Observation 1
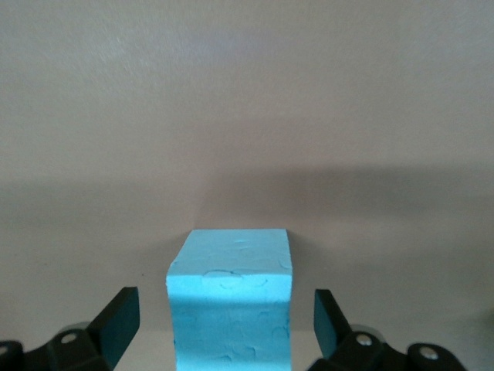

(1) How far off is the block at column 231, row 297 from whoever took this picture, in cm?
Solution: 13.5
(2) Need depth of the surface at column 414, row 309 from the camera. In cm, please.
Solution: 19.7
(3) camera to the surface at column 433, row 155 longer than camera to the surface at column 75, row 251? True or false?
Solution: false
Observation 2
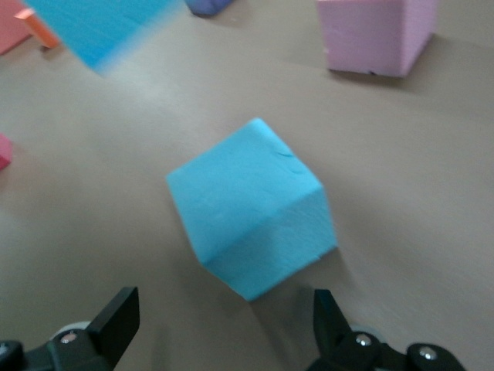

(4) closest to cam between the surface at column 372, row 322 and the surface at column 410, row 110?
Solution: surface at column 372, row 322
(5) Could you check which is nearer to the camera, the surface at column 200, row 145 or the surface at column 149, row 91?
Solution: surface at column 200, row 145
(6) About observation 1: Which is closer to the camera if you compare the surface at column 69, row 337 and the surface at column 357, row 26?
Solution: surface at column 69, row 337
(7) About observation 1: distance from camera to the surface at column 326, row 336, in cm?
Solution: 12.4
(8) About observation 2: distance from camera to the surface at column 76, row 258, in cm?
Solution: 23.5
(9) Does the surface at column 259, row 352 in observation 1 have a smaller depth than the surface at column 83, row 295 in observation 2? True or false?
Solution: true
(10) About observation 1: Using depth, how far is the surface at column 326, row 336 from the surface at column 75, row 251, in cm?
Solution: 17.2
